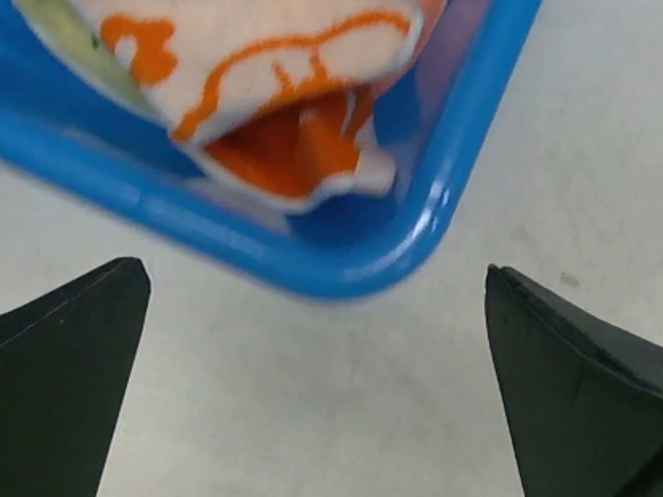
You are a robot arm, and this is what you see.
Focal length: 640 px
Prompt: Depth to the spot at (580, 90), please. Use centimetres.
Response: It's about 35.0 cm away.

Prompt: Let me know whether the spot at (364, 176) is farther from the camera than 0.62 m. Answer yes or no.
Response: no

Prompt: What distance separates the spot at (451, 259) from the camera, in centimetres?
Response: 34.7 cm or so.

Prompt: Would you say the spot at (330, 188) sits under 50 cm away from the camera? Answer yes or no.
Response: yes

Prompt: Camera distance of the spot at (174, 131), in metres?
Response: It's about 0.252 m away.

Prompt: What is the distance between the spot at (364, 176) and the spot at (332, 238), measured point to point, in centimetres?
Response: Approximately 2.9 cm.

